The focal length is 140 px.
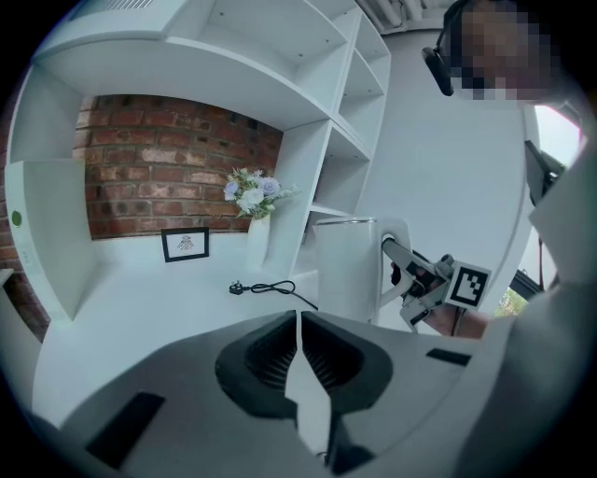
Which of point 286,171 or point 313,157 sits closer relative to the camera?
point 313,157

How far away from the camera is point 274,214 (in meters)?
0.50

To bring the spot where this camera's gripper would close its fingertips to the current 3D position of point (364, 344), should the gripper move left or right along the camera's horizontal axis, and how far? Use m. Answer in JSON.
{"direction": "right", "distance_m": 0.025}

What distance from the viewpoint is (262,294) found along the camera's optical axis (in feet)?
1.25

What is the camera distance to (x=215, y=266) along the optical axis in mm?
437

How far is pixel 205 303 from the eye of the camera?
294 mm

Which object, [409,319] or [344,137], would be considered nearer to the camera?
[409,319]

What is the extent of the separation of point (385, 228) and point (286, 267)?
32.7 cm

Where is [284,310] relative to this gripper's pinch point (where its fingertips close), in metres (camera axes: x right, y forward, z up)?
(-0.045, 0.238, -0.134)

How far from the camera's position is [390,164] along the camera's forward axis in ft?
2.24

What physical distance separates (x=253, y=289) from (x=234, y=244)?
0.24 meters

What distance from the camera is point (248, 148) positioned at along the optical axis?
0.48 meters

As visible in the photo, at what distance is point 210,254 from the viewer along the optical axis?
482 mm

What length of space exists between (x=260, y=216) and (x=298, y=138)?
28.0 cm

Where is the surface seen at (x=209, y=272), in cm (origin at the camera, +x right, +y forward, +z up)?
(-28.3, 40.1, -10.4)

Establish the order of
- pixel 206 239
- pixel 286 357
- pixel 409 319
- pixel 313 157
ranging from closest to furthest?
pixel 286 357 → pixel 409 319 → pixel 313 157 → pixel 206 239

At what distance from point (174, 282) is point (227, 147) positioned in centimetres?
48.2

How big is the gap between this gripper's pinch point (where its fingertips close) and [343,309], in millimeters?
190

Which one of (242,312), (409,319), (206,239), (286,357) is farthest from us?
(206,239)

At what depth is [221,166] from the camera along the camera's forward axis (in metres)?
0.45

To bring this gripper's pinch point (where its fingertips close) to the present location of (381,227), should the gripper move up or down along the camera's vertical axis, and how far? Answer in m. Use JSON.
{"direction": "up", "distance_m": 0.076}

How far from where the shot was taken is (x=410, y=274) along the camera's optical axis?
19.7cm

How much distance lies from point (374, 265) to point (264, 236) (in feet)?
1.10

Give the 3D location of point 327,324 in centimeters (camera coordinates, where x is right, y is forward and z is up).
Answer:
(1.9, 8.2, -5.5)

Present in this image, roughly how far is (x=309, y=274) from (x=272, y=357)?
0.48m

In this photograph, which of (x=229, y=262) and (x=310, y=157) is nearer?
(x=310, y=157)

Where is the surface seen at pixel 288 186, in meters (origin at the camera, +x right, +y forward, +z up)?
(-0.031, 0.444, 0.174)
